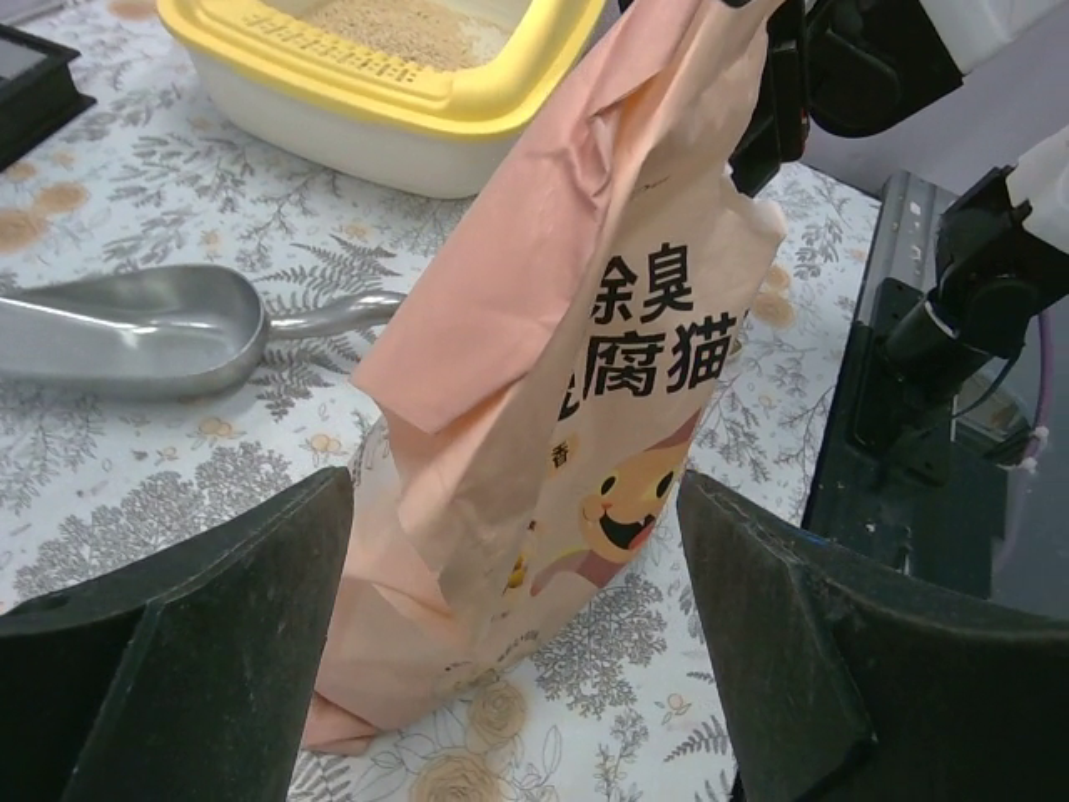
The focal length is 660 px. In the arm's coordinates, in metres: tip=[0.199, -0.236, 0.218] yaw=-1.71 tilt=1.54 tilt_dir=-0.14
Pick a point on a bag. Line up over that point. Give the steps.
Bag: pixel (543, 371)
Where the gripper would land: (515, 486)
Error right in the image ~ -0.001 m
Error up in the image ~ 0.003 m
Image right, in the arm's axes = (cos(yaw), sin(yaw)) = (cos(-1.71), sin(-1.71)) = (-0.139, -0.990)
Image up, in the arm's axes = (-sin(yaw), cos(yaw)) = (0.990, -0.139)
Move = error right * image right + error up * image up = -0.001 * (-0.139, -0.990) + 0.003 * (0.990, -0.139) = (0.003, 0.001) m
Target = tip + move = (0.199, -0.236) + (0.003, 0.001) = (0.202, -0.235) m
Distance to move = sqrt(0.003**2 + 0.001**2) = 0.003 m
Lined up before the move (within 0.02 m)? 0.003 < 0.02, so yes
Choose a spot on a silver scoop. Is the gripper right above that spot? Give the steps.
Silver scoop: pixel (179, 329)
Where the gripper would land: (515, 486)
Error right in the image ~ -0.169 m
Error up in the image ~ 0.193 m
Image right, in the arm's axes = (cos(yaw), sin(yaw)) = (cos(-1.71), sin(-1.71)) = (-0.139, -0.990)
Image up, in the arm's axes = (-sin(yaw), cos(yaw)) = (0.990, -0.139)
Move = error right * image right + error up * image up = -0.169 * (-0.139, -0.990) + 0.193 * (0.990, -0.139) = (0.215, 0.140) m
Target = tip + move = (0.199, -0.236) + (0.215, 0.140) = (0.414, -0.096) m
Distance to move = sqrt(0.215**2 + 0.140**2) = 0.257 m
Lined up (within 0.02 m)? 0.257 >= 0.02, so no
